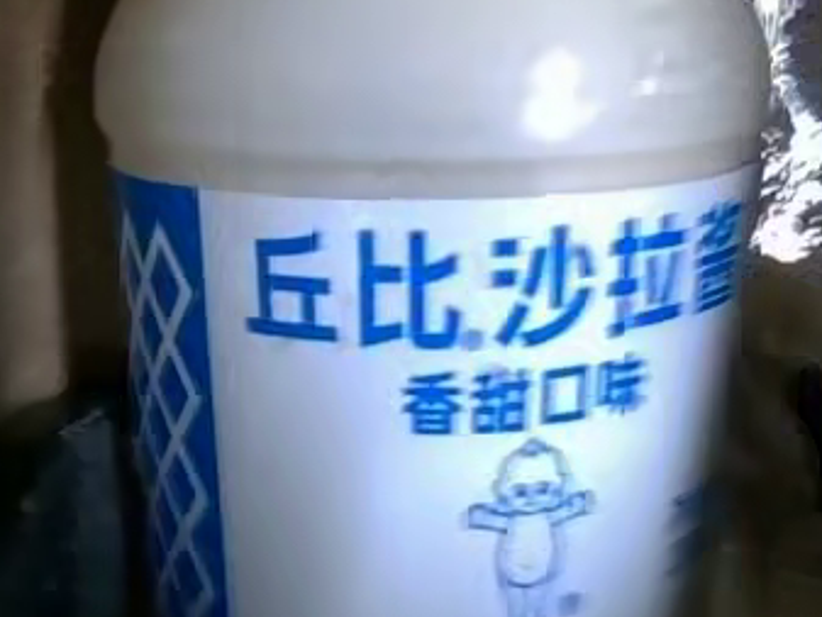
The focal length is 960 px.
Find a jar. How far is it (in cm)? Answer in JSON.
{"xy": [428, 367], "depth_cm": 6.6}
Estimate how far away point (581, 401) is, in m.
0.069
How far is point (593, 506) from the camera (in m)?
0.072
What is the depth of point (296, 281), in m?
0.065
